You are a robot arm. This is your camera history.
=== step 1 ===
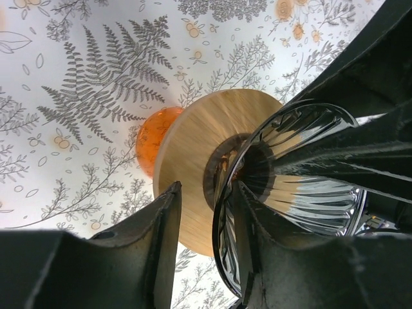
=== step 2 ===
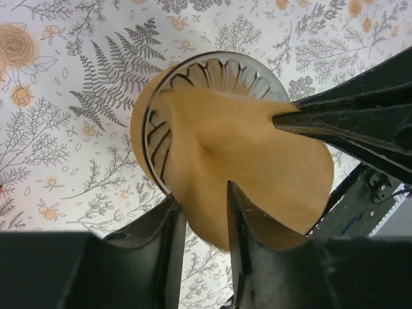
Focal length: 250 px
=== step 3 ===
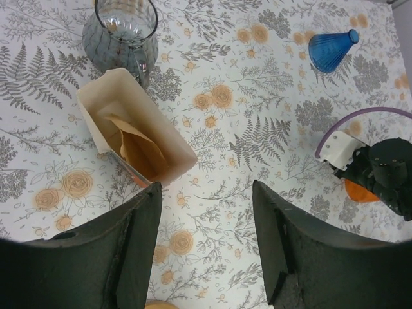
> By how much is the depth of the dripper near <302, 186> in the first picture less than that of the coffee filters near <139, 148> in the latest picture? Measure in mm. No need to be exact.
186 millimetres
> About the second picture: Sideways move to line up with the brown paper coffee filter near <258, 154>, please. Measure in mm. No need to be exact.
34 millimetres to the right
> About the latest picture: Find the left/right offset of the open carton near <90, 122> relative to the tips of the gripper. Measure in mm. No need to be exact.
122 millimetres to the left
